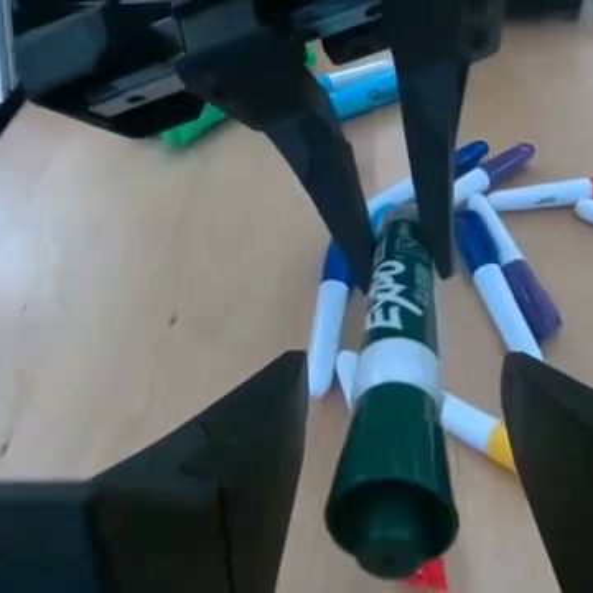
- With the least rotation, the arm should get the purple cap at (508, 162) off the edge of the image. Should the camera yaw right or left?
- Left
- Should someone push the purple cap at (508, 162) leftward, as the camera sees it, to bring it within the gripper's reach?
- Yes
